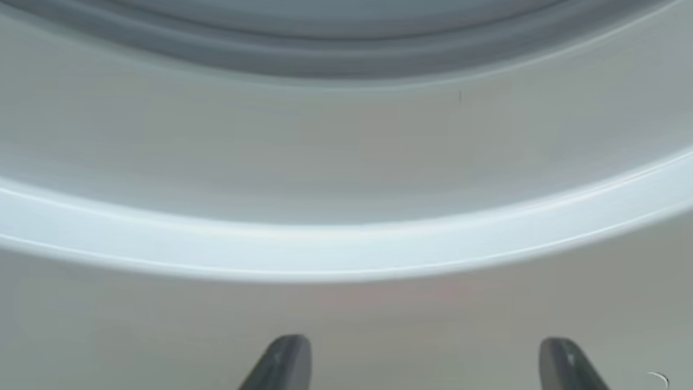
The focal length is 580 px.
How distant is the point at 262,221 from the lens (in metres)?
0.210

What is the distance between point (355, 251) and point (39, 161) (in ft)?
0.335

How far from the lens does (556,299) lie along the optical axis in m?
0.226

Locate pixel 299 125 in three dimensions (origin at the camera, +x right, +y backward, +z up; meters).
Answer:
(-0.014, -0.184, 0.020)

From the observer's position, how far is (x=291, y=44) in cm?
16.0

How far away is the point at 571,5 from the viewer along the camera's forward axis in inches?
5.96

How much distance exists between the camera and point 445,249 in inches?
8.06

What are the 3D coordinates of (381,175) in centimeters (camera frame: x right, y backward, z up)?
(1.3, -19.8, 0.6)

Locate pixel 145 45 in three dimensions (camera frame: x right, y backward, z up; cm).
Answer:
(-5.0, -16.1, 3.7)

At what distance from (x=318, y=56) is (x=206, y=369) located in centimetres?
15.9

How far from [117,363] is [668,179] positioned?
22.7 cm

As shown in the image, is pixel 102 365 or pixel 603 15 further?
pixel 102 365

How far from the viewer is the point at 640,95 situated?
6.81 inches

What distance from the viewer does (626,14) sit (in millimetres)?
154

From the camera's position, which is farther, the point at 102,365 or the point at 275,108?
the point at 102,365

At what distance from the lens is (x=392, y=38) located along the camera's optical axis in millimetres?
158

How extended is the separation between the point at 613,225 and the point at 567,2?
8.0 centimetres

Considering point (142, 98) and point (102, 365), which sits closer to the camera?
point (142, 98)

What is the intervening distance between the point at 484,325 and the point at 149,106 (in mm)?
153

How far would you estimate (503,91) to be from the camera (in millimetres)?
173

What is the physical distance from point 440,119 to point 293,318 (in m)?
0.099
